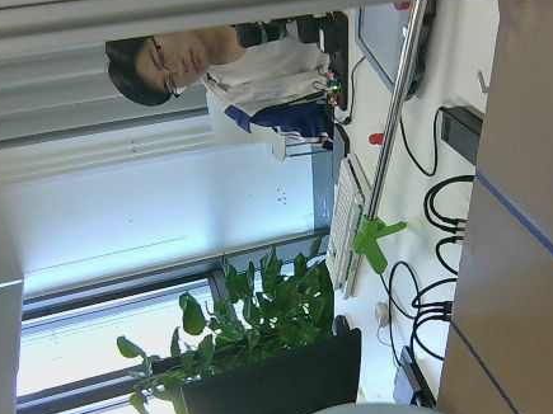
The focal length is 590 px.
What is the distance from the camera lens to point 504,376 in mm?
681

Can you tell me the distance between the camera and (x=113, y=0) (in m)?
0.43

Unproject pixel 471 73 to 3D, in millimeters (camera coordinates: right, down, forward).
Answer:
(251, -174, 754)

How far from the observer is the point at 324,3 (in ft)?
1.53

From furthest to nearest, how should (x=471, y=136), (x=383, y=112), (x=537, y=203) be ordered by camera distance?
1. (x=383, y=112)
2. (x=471, y=136)
3. (x=537, y=203)

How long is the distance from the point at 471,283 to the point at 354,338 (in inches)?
13.76

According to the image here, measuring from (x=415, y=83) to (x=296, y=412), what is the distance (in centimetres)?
62.8

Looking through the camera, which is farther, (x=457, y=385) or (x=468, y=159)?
(x=457, y=385)

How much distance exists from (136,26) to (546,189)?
380 mm

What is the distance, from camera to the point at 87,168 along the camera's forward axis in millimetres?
3663

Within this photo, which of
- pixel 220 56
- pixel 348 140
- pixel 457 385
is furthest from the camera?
pixel 220 56

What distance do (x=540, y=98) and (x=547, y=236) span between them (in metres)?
0.13

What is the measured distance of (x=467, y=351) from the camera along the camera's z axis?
2.505 ft

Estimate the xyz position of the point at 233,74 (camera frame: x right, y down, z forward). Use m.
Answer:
(-0.109, -0.341, 1.555)

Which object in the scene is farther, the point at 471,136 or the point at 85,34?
the point at 471,136

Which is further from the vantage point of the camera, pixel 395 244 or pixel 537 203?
pixel 395 244

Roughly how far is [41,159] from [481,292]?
10.901ft

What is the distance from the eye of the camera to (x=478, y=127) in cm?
72.9

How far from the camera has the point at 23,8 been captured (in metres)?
0.42

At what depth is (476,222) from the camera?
67.3cm

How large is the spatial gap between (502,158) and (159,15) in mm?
359

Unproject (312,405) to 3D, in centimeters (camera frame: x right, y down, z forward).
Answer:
(6.6, 37.4, 109.5)

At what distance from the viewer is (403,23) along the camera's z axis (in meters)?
0.84
